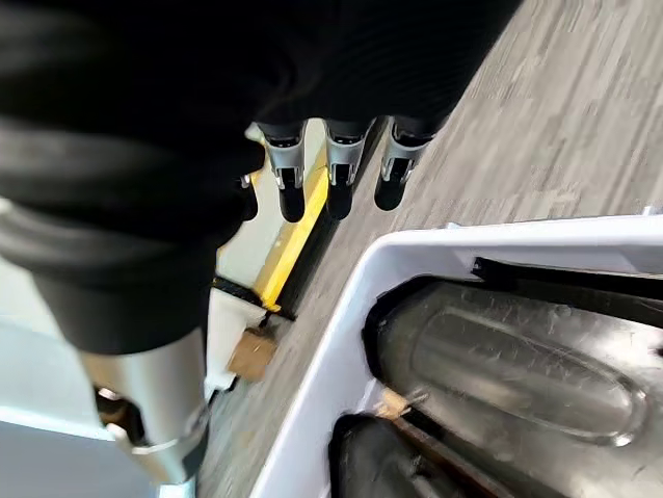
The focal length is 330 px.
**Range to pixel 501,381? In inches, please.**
10 inches.

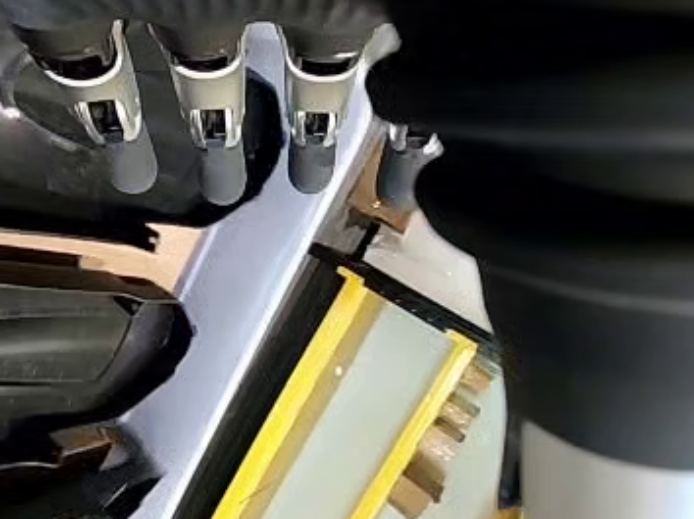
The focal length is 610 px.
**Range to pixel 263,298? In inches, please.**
21 inches.

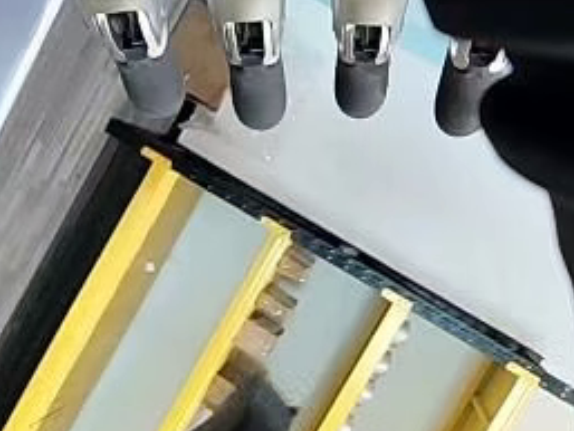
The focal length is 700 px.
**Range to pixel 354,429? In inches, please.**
57 inches.

